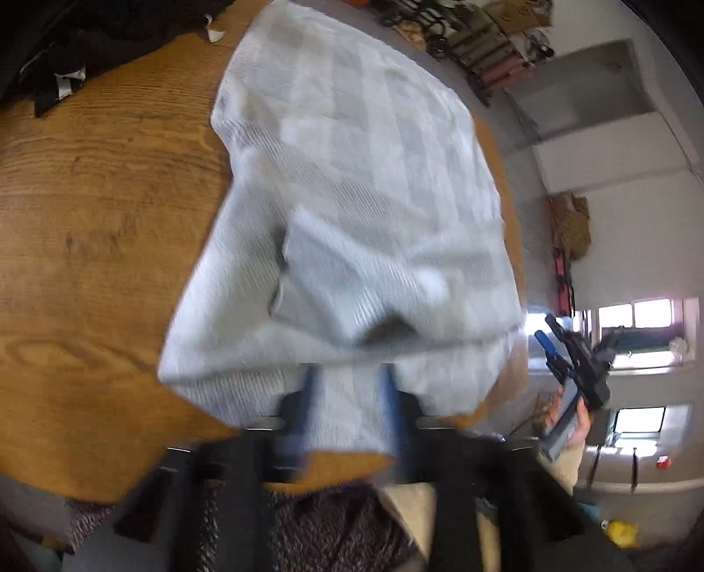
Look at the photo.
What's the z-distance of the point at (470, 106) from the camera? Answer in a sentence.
The camera sees the point at (470, 106) at a depth of 160.6 centimetres.

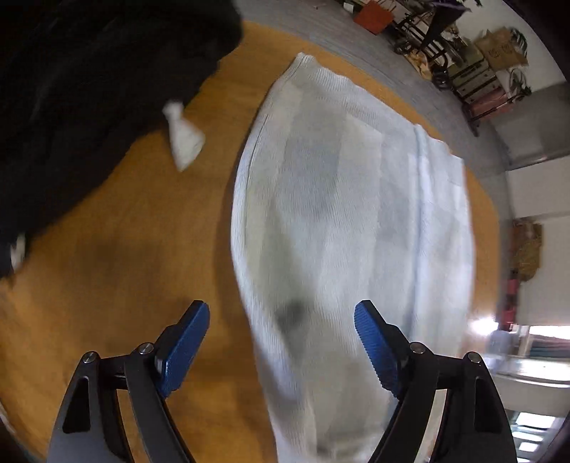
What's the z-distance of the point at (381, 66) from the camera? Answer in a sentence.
The camera sees the point at (381, 66) at a depth of 108.5 centimetres.

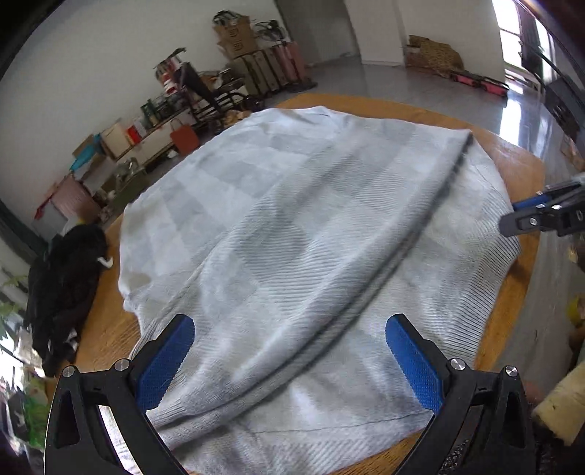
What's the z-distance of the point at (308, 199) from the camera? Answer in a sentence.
The camera sees the point at (308, 199) at a depth of 22.3 centimetres.

